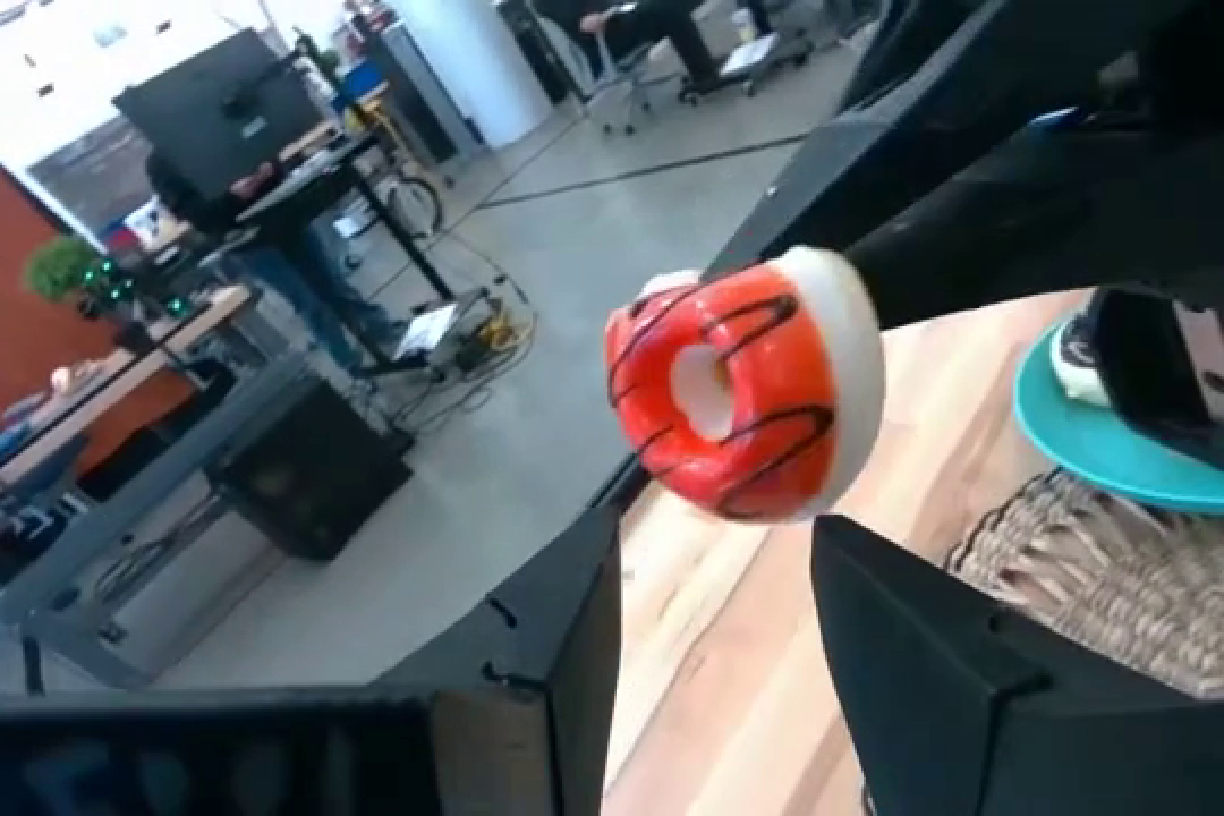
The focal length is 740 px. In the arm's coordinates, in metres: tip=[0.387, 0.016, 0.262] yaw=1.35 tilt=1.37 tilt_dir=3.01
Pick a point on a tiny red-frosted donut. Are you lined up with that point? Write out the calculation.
Tiny red-frosted donut: at (746, 391)
Going straight down, the gripper lands at: (727, 542)
Error right in the picture ≈ 0.012 m
Error up in the picture ≈ -0.001 m
Picture right, in the arm's axes = (cos(yaw), sin(yaw)) = (cos(1.35), sin(1.35)) = (0.219, 0.976)
Picture up, in the arm's axes = (-sin(yaw), cos(yaw)) = (-0.976, 0.219)
Move = error right · picture right + error up · picture up = 0.012 · (0.219, 0.976) + (-0.001) · (-0.976, 0.219) = (0.004, 0.011) m
New position = tip + move = (0.387, 0.016) + (0.004, 0.011) = (0.391, 0.027) m
Length of the move = √(0.004² + 0.011²) = 0.012 m
Lined up (within 0.02 m)? 0.012 < 0.02, so yes
